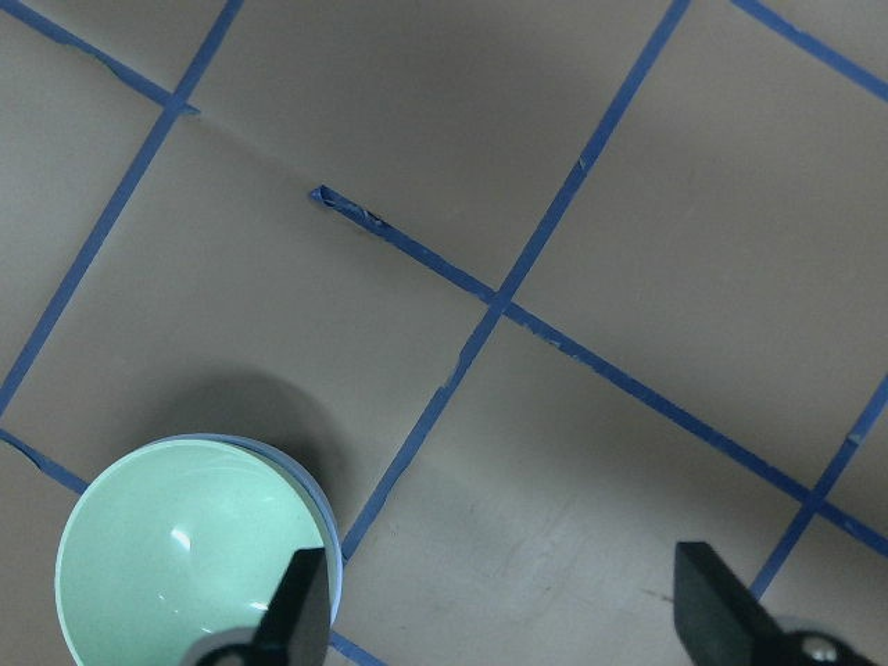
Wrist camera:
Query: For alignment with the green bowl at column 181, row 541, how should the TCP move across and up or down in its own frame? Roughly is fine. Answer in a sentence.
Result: To center the green bowl at column 181, row 541 on the tool axis, the gripper moves 0.18 metres left and 0.10 metres down.
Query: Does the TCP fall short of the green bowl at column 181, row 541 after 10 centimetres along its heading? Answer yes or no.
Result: yes
